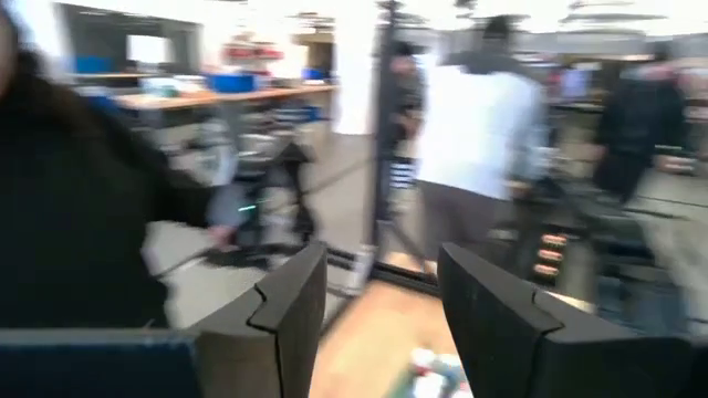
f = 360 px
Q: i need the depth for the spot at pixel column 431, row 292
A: Roughly 101.9 centimetres.
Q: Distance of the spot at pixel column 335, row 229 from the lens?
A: Maybe 323.0 centimetres.
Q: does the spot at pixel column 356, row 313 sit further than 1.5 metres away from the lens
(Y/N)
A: N.
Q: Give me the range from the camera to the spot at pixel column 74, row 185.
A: Approximately 52.0 centimetres.
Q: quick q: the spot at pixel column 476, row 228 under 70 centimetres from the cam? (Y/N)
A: N.
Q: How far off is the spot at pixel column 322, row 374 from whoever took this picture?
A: 74.5 centimetres, roughly.
